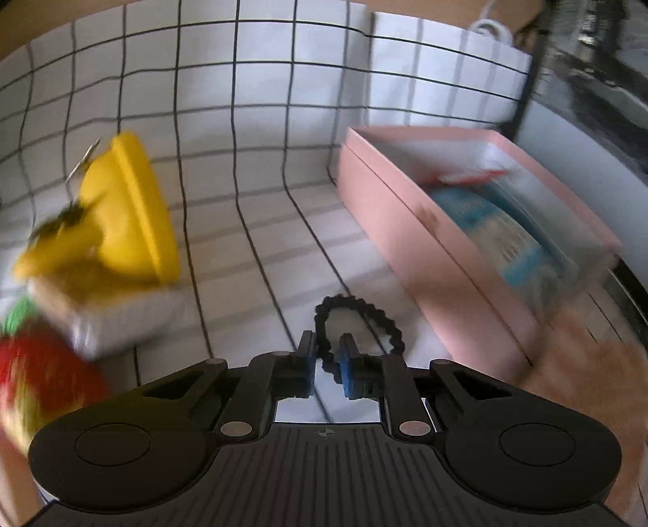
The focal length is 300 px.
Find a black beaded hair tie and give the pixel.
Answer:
(364, 312)

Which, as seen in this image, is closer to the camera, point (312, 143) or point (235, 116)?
point (235, 116)

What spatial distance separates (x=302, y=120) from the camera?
0.240 metres

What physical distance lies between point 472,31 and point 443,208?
21.2cm

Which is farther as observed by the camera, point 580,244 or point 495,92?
point 495,92

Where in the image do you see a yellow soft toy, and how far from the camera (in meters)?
[129, 211], 0.115 meters

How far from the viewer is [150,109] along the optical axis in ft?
0.579

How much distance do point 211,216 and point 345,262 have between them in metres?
0.113

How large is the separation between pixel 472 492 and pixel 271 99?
262 millimetres

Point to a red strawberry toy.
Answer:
(36, 365)

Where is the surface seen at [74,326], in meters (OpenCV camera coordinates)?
(-0.106, 0.024, 0.094)

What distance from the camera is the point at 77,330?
0.306 feet

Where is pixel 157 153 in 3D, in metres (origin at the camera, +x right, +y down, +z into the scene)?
(-0.125, -0.086, 0.189)

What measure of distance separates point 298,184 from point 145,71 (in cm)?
17.2

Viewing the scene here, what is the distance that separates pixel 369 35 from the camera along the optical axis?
0.223 meters

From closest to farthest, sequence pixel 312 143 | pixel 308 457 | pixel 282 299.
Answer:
pixel 308 457, pixel 282 299, pixel 312 143

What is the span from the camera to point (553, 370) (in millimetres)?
113

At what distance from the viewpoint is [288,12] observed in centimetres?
17.9

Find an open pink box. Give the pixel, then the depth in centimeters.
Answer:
(405, 226), 18.8 centimeters

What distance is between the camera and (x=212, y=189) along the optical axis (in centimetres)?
22.6

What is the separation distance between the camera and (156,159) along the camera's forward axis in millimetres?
189
